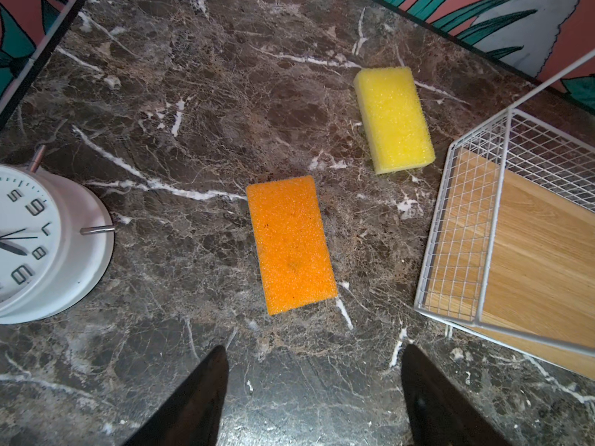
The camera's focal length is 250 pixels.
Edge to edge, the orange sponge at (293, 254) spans 6.6cm.
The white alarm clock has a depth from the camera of 17.7cm.
